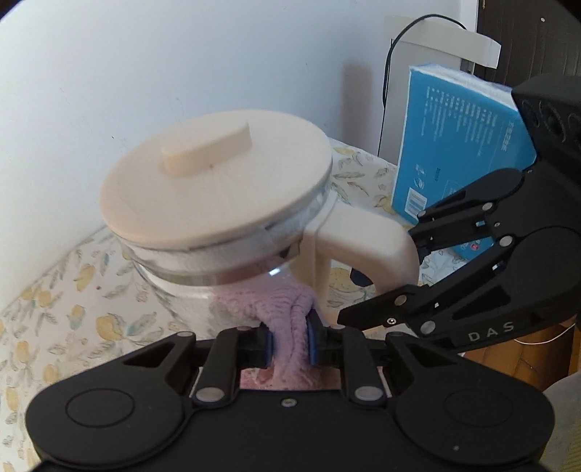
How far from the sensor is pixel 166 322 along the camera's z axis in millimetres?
267

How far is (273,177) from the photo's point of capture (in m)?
0.132

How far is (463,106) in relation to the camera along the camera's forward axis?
197 millimetres

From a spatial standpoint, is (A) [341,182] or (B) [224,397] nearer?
(B) [224,397]

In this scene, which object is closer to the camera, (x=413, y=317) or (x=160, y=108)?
(x=413, y=317)

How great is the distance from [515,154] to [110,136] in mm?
510

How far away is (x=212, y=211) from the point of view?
0.115 meters

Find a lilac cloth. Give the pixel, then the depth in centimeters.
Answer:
(269, 303), 12.5 centimeters

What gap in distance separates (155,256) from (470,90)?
287mm

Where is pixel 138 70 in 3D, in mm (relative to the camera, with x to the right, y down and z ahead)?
(-226, -264, 290)

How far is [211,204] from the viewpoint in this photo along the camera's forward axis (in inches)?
4.66

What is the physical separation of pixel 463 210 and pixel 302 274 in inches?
4.57

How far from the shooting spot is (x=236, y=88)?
43.0cm

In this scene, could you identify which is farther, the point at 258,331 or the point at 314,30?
the point at 314,30

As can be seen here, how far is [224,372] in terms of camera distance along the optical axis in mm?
70

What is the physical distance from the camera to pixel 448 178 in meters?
0.261

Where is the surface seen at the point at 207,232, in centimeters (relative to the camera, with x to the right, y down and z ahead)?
(-3.4, -0.7, 10.7)

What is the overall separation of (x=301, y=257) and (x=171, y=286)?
7.3 centimetres
